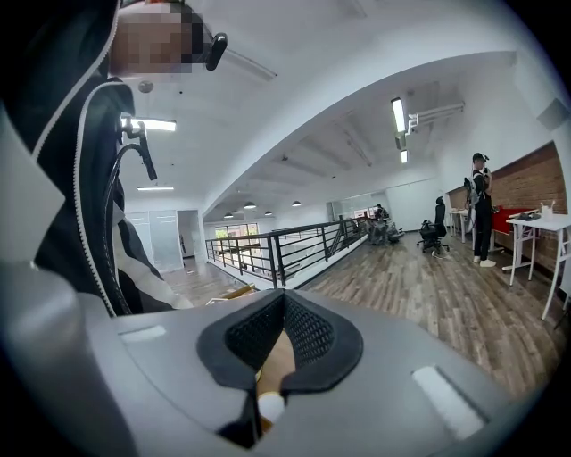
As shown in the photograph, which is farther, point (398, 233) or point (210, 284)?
point (398, 233)

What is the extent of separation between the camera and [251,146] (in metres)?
2.114

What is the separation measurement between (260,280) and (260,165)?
2.092 meters

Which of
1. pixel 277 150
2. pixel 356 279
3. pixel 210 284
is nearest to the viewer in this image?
pixel 277 150

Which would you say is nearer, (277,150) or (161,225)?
(277,150)

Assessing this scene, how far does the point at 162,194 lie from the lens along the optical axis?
160.83 inches

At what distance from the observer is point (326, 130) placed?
10.219 feet

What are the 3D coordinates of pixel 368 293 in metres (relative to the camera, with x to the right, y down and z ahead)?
(1.101, 0.950, 1.528)

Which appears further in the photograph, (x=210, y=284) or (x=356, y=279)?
(x=210, y=284)

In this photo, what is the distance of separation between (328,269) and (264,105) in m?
3.356

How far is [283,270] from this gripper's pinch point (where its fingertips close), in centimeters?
209.3

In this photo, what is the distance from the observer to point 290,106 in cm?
139.7

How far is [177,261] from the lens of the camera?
13.983 ft

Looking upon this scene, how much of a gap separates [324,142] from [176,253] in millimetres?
6540

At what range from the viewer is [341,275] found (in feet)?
7.650

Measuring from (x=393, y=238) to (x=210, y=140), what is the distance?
6.033 meters

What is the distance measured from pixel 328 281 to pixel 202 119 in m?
4.123

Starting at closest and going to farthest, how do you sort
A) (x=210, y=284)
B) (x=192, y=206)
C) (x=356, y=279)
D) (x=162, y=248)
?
(x=356, y=279) < (x=210, y=284) < (x=162, y=248) < (x=192, y=206)

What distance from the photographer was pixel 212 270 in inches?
147.50

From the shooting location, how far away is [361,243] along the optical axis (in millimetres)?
4473

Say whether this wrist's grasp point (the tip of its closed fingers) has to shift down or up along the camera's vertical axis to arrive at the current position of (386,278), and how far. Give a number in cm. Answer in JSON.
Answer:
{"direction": "down", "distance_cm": 83.5}

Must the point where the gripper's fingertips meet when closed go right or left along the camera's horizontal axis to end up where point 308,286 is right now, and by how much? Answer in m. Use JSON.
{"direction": "right", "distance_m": 0.384}

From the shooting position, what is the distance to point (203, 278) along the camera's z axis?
310.0 centimetres

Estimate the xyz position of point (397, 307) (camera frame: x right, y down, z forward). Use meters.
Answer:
(1.212, 0.925, 1.071)

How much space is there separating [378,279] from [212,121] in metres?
4.450

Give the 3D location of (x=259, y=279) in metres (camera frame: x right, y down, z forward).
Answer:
(-0.531, 1.122, 2.497)

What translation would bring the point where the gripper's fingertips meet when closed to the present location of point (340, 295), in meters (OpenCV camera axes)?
(0.755, 0.959, 1.547)
